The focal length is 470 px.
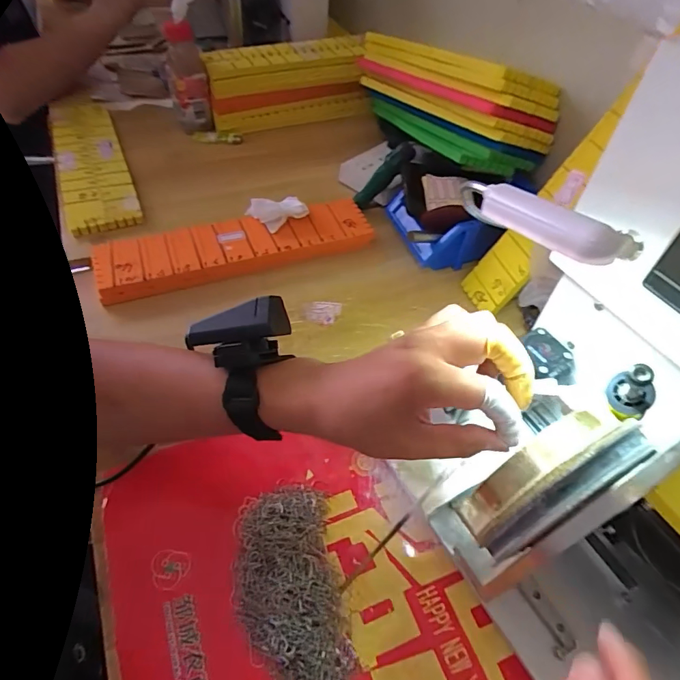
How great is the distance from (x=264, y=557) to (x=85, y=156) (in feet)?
2.220

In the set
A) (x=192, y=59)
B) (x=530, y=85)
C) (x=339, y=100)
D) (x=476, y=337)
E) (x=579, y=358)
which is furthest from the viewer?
(x=339, y=100)

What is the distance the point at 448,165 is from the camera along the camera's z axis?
24.71 inches

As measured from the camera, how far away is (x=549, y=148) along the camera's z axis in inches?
24.18

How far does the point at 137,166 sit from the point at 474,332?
68.2cm

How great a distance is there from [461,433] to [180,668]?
270mm

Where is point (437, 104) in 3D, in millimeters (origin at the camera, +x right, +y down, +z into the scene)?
(137, -330, 665)

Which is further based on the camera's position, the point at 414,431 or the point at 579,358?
the point at 579,358

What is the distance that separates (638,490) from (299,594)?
0.840 ft

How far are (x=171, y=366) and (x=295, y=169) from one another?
52.0 centimetres

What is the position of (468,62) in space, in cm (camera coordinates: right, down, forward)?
(16.2, -35.0, 59.7)

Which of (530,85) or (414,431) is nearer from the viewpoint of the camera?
(414,431)

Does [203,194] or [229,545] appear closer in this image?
[229,545]

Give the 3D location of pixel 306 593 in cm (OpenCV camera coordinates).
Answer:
(-2.6, 19.8, 37.1)

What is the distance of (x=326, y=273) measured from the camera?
2.063ft

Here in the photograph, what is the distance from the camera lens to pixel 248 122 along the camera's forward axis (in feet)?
2.814

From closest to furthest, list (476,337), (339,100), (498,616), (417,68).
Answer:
1. (476,337)
2. (498,616)
3. (417,68)
4. (339,100)

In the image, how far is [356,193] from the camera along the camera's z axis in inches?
28.24

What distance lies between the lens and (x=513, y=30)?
0.625 metres

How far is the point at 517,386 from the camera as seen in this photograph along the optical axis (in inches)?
11.64

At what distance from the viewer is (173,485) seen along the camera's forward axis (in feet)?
1.566

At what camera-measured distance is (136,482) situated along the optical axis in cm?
47.5

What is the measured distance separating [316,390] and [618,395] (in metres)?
0.188
